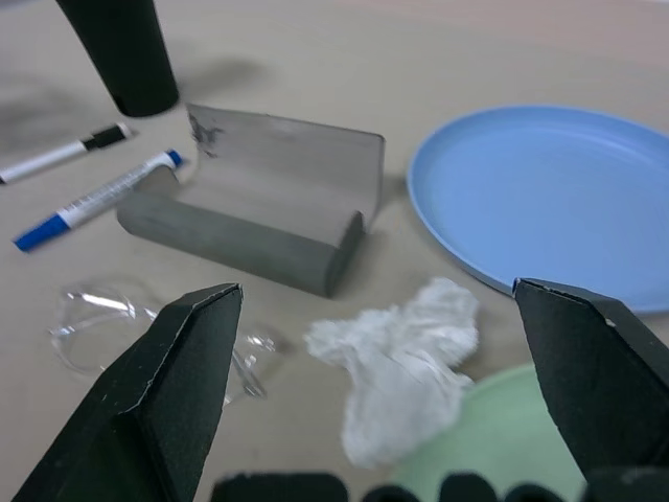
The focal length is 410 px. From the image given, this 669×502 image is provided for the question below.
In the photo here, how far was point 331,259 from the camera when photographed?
20.5 cm

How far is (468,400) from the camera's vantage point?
166 mm

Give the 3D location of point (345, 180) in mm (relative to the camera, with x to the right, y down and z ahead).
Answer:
(10, -45, 260)

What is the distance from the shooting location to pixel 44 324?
218mm

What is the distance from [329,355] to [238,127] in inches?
6.39

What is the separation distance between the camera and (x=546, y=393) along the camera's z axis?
3.48 inches

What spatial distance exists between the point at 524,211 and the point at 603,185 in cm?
6.0

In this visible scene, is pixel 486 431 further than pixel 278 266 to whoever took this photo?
No

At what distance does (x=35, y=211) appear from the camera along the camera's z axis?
0.28 m

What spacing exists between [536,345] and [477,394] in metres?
0.09

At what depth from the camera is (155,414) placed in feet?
0.20

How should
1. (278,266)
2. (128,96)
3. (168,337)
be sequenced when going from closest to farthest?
1. (168,337)
2. (278,266)
3. (128,96)

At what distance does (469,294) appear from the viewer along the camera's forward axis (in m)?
0.20

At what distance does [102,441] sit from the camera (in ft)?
0.18

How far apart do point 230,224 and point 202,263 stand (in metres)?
0.04

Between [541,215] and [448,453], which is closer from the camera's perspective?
[448,453]

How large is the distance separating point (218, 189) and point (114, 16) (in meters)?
0.17

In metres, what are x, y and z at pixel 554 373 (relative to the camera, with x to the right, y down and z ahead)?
(0.047, 0.025, 0.085)

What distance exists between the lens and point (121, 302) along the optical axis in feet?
0.75

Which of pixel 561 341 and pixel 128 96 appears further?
pixel 128 96

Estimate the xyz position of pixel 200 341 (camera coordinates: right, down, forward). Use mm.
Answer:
(-24, 17, 77)

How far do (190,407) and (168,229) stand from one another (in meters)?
0.18

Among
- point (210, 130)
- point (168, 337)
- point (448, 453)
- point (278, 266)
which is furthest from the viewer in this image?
point (210, 130)
